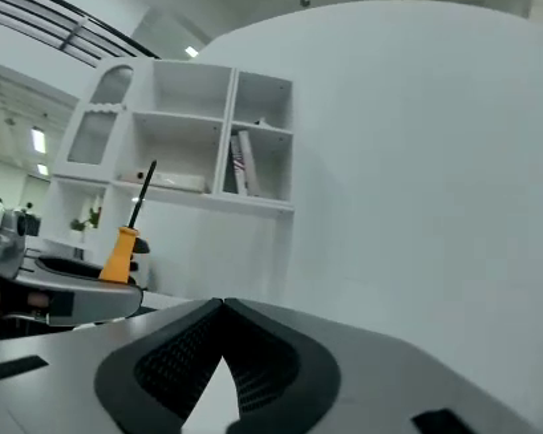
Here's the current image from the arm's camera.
58 inches — is the spot at x=222, y=185 closer than that to the camera? -> yes
From where the camera is, is the spot at x=401, y=276 the more distant one compared to the spot at x=312, y=74? -> no
depth of the spot at x=121, y=60
Reply in plain English. -> Maybe 23.7 inches.
Find the distance between the spot at x=161, y=132 and the camera. Reply in plain English. -> 29.7 inches from the camera.
